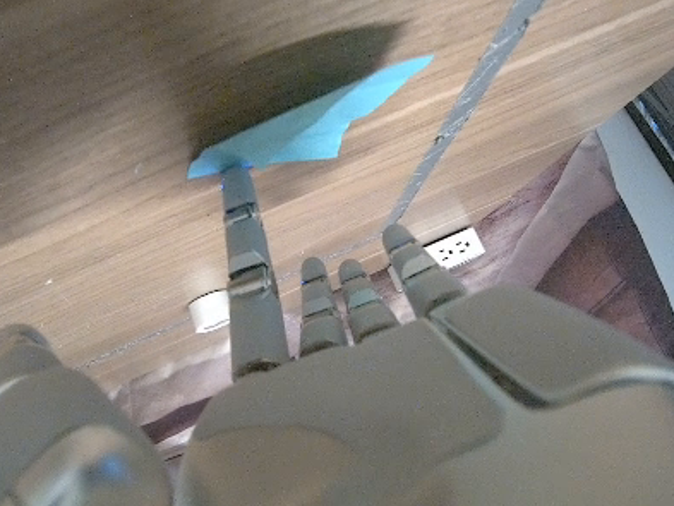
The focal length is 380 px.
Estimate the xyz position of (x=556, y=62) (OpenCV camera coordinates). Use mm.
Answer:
(115, -93, 225)

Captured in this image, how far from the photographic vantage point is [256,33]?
0.111 metres

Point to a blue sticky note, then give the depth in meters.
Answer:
(311,122), 0.159 meters

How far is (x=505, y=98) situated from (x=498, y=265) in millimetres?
519

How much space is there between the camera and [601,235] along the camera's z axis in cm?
67.0

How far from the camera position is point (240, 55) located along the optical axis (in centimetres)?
11.5

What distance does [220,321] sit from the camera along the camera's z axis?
1.119ft

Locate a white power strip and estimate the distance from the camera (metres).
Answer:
[458, 246], 0.653 metres

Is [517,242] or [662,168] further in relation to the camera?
[662,168]

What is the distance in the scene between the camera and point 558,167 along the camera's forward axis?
2.243ft

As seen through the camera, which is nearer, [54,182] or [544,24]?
[54,182]

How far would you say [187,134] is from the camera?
0.134 m

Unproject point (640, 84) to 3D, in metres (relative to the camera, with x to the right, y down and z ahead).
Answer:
(0.234, -0.121, 0.340)

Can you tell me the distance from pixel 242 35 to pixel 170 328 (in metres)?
0.356

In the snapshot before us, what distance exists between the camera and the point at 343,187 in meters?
0.251

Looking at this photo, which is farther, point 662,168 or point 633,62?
point 662,168

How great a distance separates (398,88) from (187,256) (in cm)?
15.4

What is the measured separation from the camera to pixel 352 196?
274 millimetres

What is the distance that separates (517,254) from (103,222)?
0.687 meters

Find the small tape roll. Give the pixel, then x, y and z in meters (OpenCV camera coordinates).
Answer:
(208, 309), at (-0.119, 0.048, 0.335)
